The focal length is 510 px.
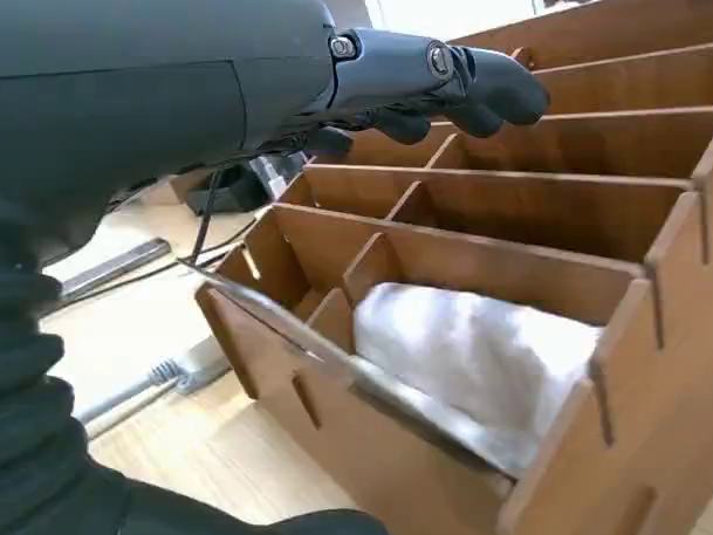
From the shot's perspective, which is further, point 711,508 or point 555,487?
point 711,508

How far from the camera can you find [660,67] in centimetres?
13.9

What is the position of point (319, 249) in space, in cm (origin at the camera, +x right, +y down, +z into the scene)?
(-1.6, -0.8, 23.5)

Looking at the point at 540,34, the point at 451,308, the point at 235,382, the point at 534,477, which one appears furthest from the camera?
the point at 235,382

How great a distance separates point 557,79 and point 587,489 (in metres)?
0.133

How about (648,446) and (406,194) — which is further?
(406,194)

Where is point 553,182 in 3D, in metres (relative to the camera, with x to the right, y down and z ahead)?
(0.054, -0.023, 0.135)

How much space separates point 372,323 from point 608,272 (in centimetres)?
7.5

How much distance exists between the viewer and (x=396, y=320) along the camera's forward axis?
5.93 inches

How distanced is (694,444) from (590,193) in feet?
0.236

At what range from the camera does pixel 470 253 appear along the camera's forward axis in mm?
142

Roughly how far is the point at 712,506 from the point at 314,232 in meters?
0.174

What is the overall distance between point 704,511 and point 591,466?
7.7 cm

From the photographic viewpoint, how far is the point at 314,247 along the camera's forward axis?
0.783 ft

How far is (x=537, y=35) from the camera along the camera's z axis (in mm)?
193

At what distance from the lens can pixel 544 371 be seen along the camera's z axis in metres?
0.104

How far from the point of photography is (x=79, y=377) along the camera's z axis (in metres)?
0.379

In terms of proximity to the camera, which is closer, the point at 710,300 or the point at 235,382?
the point at 710,300

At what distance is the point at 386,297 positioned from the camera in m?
0.162

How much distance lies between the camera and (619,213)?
0.123m

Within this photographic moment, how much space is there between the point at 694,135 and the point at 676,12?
0.059m

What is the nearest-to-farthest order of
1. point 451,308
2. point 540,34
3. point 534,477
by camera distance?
point 534,477, point 451,308, point 540,34

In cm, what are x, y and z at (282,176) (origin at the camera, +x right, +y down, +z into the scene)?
(-9.5, -12.0, 67.8)
